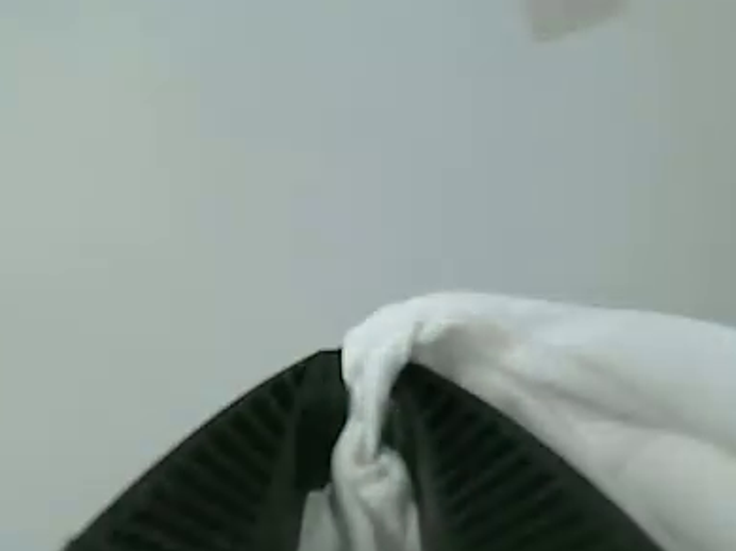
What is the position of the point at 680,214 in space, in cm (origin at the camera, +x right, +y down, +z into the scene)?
(21.4, -4.2, 57.2)

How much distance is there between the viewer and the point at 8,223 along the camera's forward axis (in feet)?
1.522

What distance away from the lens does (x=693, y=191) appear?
1.872ft

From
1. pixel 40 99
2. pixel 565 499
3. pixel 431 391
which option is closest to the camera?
pixel 565 499

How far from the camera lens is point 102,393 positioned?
0.494m

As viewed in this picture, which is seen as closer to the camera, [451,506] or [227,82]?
[451,506]

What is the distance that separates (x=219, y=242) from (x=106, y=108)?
0.095m

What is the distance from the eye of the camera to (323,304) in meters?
0.518

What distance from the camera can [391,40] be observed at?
50.0 cm

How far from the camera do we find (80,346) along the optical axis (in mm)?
486

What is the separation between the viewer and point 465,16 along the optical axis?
0.507 m

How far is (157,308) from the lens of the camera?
490mm

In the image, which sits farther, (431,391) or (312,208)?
(312,208)

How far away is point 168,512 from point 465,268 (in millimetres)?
453

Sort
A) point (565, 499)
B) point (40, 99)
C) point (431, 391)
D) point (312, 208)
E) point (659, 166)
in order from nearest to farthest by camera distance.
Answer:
point (565, 499) < point (431, 391) < point (40, 99) < point (312, 208) < point (659, 166)

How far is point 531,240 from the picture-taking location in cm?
55.0

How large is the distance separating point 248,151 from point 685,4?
0.298 meters

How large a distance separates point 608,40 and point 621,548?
0.494 m

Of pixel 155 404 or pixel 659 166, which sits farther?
pixel 659 166

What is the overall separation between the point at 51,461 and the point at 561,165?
354mm

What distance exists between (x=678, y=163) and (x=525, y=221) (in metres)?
0.116

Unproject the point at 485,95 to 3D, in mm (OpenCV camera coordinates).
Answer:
(73, -112, 521)

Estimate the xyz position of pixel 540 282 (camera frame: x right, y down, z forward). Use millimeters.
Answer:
(114, 4, 558)
